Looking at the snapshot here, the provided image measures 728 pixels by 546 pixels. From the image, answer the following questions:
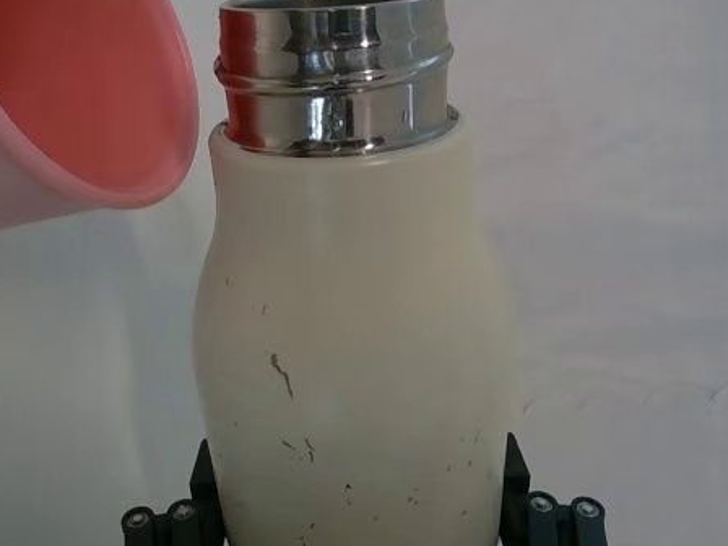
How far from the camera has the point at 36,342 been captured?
188 mm

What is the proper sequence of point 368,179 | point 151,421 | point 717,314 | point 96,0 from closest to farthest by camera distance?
point 368,179, point 96,0, point 151,421, point 717,314

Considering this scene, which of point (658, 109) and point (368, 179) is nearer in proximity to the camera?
point (368, 179)

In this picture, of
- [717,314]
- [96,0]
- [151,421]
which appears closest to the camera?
[96,0]

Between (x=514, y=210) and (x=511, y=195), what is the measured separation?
0.033ft

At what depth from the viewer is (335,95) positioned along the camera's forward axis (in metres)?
0.10

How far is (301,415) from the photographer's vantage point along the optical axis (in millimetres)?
116

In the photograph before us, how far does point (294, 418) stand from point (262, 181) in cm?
4.3

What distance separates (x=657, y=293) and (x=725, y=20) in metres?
0.17

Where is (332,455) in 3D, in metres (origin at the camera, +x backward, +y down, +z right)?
(-0.118, 0.033, -0.006)

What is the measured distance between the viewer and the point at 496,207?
1.424ft

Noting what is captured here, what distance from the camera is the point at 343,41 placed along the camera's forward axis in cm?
9.7

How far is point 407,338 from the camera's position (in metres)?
0.11

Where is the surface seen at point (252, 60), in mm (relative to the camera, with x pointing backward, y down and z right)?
(-101, -34, -18)

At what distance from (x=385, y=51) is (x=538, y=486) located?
15.56 inches

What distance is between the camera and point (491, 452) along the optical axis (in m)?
0.14

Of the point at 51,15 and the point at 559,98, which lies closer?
the point at 51,15

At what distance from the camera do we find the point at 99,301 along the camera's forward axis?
217 mm

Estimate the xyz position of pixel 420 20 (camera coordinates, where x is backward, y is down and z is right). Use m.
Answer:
(-0.101, -0.040, 0.009)

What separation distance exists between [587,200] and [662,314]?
83mm

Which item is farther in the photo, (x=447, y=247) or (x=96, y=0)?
(x=96, y=0)

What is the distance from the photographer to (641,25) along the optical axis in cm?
39.5

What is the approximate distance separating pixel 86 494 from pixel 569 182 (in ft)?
1.10
